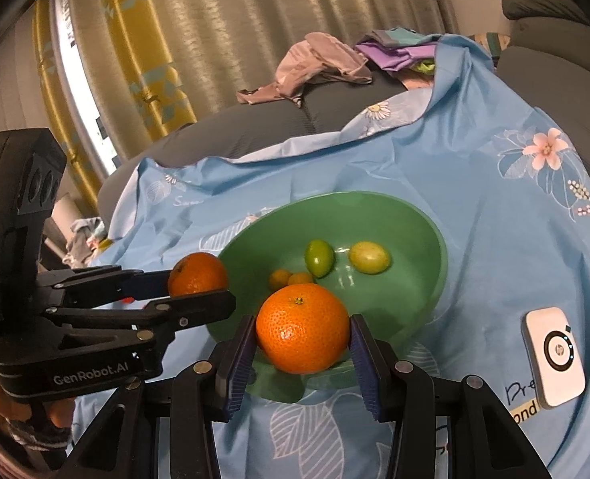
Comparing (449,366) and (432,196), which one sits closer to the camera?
(449,366)

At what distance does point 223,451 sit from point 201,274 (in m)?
0.15

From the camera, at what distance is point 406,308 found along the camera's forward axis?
206mm

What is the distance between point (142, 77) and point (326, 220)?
109.3 cm

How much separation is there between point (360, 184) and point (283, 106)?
0.34m

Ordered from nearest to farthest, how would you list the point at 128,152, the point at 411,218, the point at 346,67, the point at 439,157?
the point at 411,218 → the point at 439,157 → the point at 346,67 → the point at 128,152

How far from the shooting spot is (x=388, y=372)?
0.07 meters

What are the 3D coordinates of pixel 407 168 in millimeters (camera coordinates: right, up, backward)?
(214, 139, -427)

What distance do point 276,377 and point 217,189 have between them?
1.888ft

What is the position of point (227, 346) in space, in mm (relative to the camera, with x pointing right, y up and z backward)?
(-28, -43, -91)

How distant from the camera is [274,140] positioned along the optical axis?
597mm

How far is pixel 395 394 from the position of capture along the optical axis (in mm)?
62

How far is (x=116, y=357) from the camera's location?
0.06 m

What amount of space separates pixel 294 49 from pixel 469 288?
0.71 m

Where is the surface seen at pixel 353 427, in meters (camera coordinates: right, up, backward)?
(0.043, -0.138, -0.139)

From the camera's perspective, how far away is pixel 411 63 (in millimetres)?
440

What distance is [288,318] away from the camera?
99 mm

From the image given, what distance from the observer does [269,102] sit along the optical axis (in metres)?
0.59

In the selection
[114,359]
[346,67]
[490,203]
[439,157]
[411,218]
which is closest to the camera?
[114,359]

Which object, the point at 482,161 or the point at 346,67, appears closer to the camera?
the point at 482,161

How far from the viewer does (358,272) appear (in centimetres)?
26.6

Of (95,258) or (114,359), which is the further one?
(95,258)

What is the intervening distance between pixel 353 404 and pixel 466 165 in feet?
1.56
